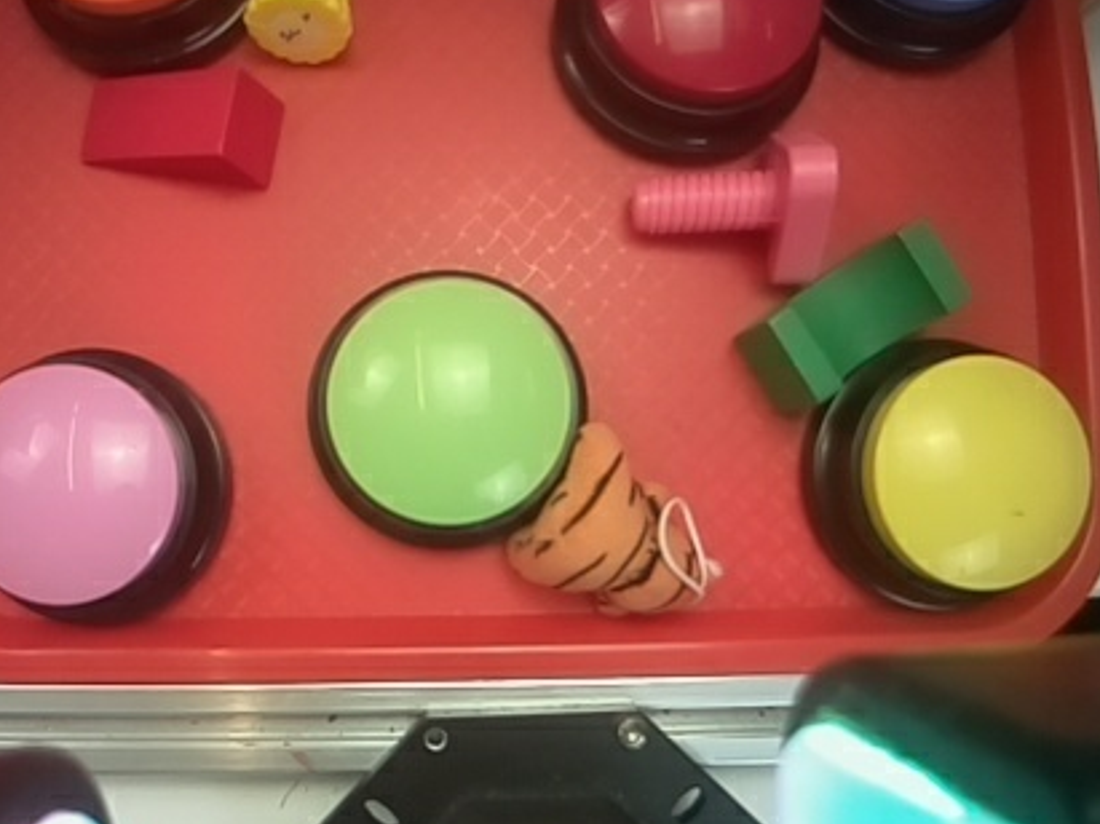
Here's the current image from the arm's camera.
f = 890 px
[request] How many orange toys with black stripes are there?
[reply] There is one orange toy with black stripes.
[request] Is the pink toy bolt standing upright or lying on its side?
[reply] lying on its side
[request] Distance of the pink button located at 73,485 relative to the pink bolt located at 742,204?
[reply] They're about 21.9cm apart.
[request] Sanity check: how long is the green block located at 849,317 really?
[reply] That's around 6.7cm.
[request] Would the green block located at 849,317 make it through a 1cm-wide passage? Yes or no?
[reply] no
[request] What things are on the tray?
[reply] coloured dome buttons, a red block, a green block, a pink toy bolt, an orange striped soft toy and a small yellow object
